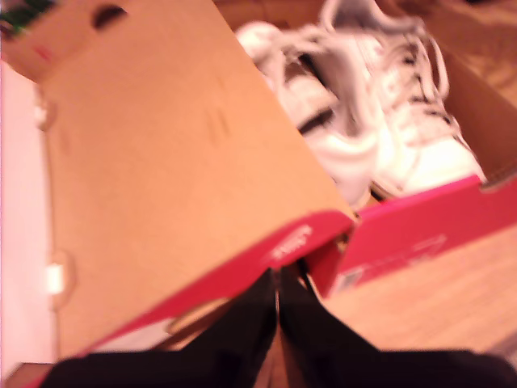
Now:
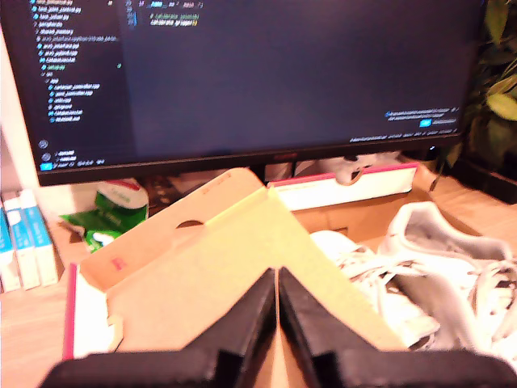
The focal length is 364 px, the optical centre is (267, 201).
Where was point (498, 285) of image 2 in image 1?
[401, 61]
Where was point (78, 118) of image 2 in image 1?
out of view
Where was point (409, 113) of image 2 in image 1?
out of view
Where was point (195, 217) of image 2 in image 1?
[113, 2]
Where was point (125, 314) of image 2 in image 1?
[55, 100]
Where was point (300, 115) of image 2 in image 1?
out of view
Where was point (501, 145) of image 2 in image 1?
out of view
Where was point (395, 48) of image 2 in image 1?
out of view
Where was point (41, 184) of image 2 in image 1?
out of view
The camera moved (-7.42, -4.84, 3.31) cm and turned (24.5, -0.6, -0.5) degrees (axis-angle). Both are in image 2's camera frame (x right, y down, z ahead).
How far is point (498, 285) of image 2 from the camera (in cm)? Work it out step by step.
Same point in image 1: (401, 61)
Lens distortion: small
Without the rotation = (401, 61) rotated by (-24.5, 0.6, 0.5) degrees = (397, 224)
Parallax in x = 397 − 498 = -101 px
Pixels from centre = 397 − 267 = 130 px
Depth = (focal length × move right − pixels from centre × move ahead) / parallax = (364 × (-7.42) − 130 × 3.31) / (-101) = (-2700.88 − 430.3) / (-101) = -3131.18 / (-101) = 31.0 cm
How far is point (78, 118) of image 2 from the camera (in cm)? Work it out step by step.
Same point in image 1: out of view, so can't triangulate
Estimated depth ≈ 37.3 cm
